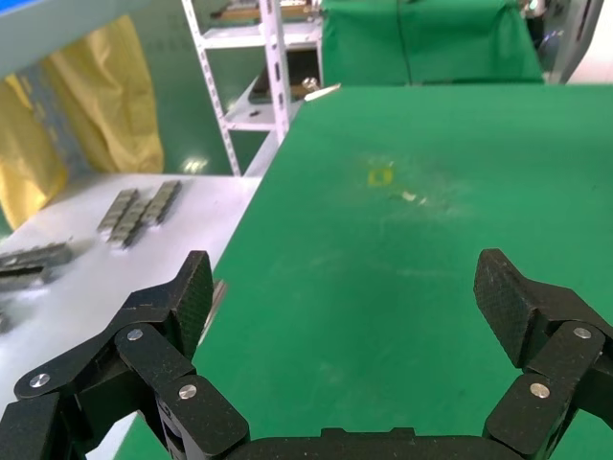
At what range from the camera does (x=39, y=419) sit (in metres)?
0.082

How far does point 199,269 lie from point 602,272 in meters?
0.411

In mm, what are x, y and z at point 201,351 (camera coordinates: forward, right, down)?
(374, -94, 109)

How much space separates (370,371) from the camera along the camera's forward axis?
0.341m

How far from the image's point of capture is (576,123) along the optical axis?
60.9cm

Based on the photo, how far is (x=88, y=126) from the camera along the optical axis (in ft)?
2.708

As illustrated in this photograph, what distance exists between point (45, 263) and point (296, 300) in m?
0.471

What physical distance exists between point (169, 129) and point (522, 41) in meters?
1.930

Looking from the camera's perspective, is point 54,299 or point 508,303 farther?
point 54,299

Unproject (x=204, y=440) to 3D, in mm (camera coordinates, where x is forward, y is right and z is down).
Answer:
(75, -19, 38)

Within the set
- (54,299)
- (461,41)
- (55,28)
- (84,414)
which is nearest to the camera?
(84,414)

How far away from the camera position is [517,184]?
0.511 metres

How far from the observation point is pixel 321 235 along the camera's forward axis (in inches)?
18.83

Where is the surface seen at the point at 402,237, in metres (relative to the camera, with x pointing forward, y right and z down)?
(0.461, 0.107, 0.008)

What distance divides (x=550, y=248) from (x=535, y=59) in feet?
3.360

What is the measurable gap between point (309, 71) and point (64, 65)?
1.332m

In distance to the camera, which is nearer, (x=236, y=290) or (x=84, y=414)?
(x=84, y=414)

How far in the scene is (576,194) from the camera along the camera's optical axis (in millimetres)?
488

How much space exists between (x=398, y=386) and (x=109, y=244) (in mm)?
533

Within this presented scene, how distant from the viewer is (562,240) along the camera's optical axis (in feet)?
1.418

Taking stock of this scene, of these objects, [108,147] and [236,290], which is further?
[108,147]

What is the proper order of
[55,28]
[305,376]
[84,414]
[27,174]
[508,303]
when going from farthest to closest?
[27,174] → [305,376] → [55,28] → [508,303] → [84,414]

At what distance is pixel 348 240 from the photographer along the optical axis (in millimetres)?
466
